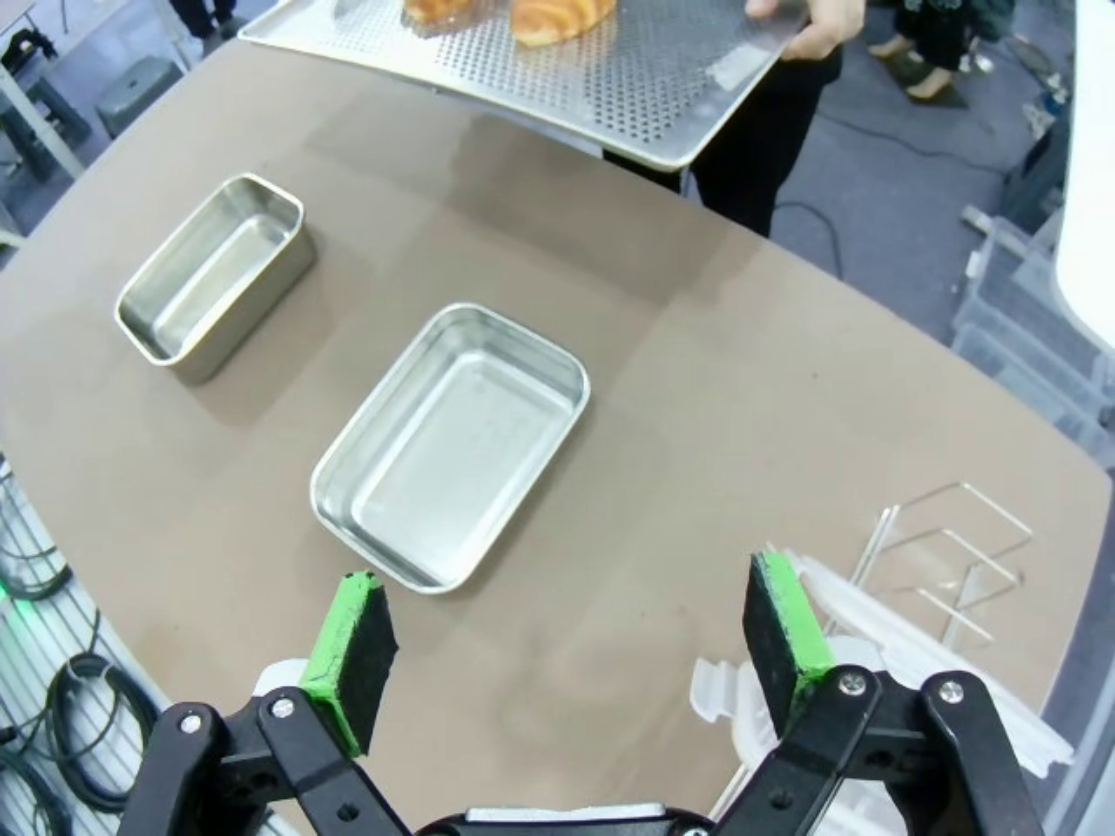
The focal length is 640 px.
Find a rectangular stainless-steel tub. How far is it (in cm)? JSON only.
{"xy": [420, 483], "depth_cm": 45.2}
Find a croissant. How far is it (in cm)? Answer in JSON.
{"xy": [554, 26], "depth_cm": 36.7}
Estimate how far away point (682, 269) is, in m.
0.505
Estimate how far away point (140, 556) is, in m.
0.444
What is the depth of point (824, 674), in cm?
9.1
